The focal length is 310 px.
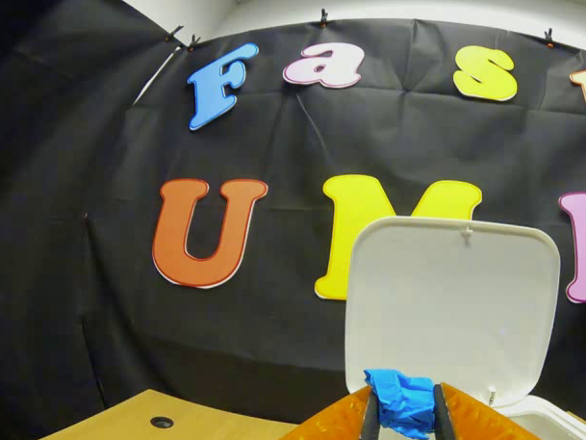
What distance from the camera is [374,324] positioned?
221mm

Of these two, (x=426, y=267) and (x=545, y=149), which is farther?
(x=545, y=149)

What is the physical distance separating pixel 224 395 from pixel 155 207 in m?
0.539

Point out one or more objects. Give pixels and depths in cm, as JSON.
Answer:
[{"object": "open white garbage bin", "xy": [565, 429], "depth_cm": 10.1}, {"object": "blue crumpled paper", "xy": [402, 401], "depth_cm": 11.1}]

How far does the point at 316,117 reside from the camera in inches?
28.61

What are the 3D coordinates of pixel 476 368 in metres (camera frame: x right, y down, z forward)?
(0.142, 0.139, 0.190)

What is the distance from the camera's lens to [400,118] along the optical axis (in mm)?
674

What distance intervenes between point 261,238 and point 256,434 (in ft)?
1.535

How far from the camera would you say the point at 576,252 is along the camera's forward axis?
1.456 feet

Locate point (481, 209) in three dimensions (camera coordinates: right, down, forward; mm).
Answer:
(381, -34, 545)

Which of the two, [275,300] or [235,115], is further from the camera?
[235,115]

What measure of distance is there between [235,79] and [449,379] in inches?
37.92

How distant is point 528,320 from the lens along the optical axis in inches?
7.18

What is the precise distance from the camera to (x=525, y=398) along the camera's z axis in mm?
169

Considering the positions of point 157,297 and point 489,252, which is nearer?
point 489,252

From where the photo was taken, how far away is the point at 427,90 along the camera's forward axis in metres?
0.678

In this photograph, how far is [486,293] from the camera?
0.198m

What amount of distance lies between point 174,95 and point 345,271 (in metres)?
0.835
